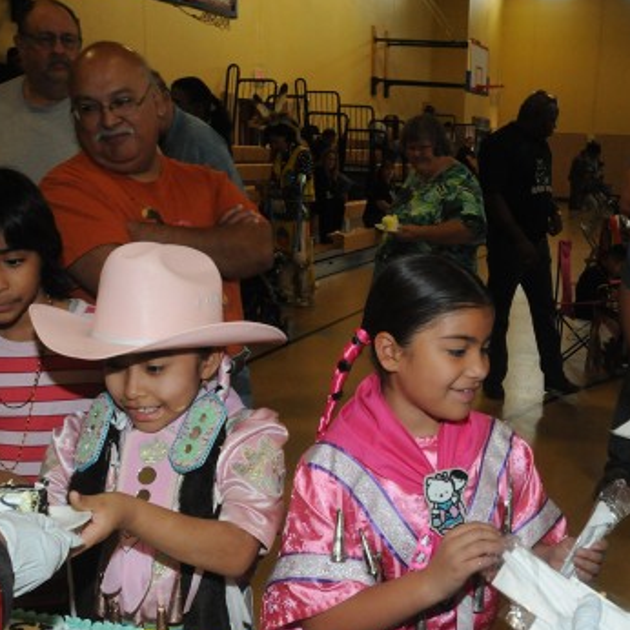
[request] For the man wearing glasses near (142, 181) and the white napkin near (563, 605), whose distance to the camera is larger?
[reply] man wearing glasses
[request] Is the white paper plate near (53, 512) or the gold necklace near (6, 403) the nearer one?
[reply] white paper plate
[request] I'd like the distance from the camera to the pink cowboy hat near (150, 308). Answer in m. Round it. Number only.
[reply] 1.5
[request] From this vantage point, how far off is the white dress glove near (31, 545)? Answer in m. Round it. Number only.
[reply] 1.0
